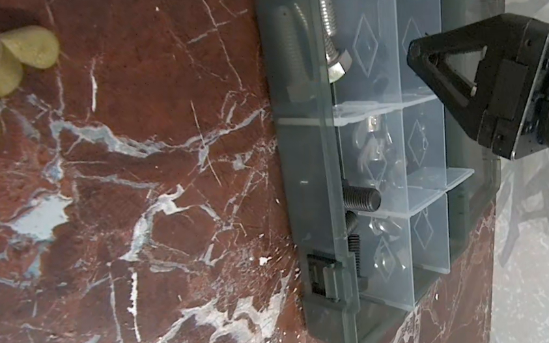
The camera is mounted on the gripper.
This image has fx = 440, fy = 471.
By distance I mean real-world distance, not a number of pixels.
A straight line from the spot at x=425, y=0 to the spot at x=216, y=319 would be 25 cm long.
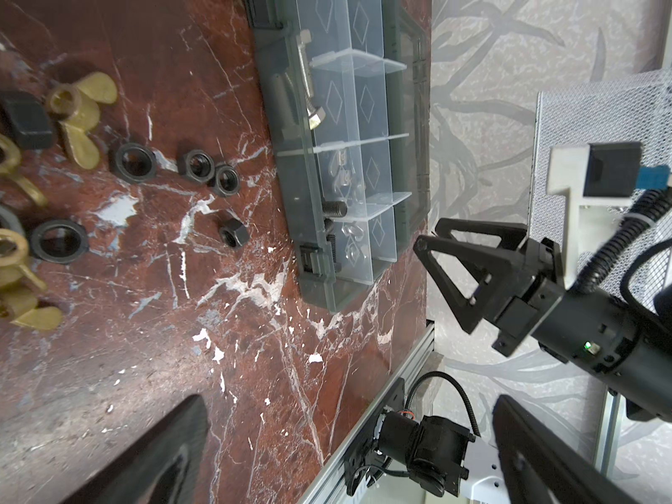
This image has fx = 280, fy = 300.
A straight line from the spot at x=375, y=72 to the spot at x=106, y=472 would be 34 cm long.
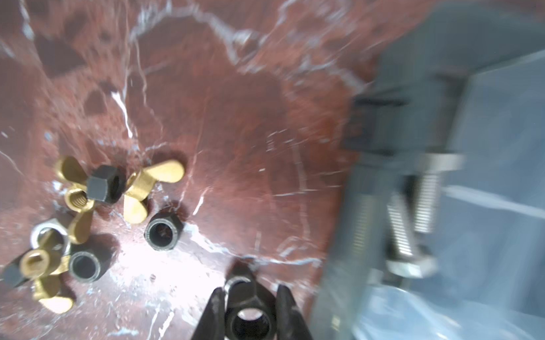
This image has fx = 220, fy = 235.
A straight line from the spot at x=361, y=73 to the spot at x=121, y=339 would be 24 cm long.
